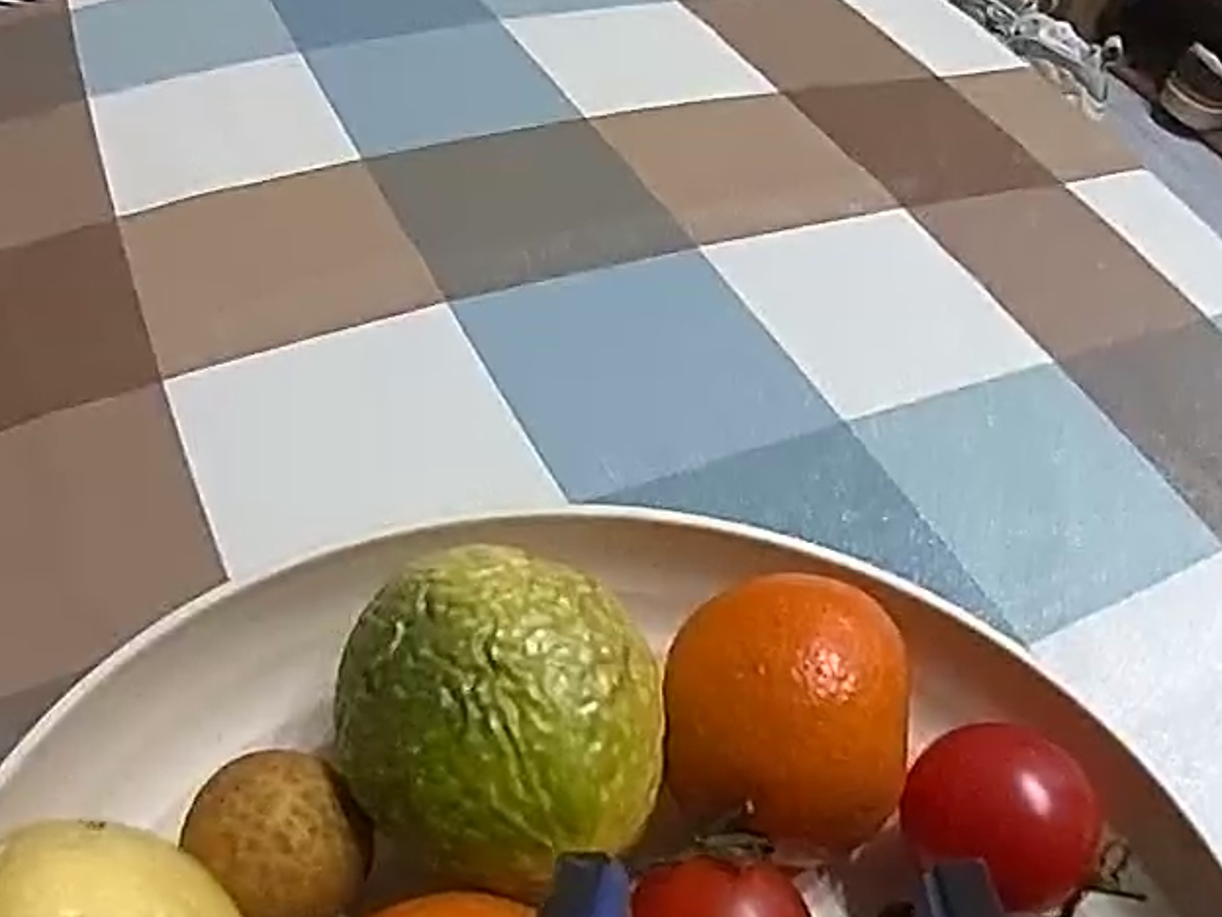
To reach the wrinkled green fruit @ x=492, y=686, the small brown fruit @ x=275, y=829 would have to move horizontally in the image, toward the right.
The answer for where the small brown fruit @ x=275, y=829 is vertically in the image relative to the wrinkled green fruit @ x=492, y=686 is down.
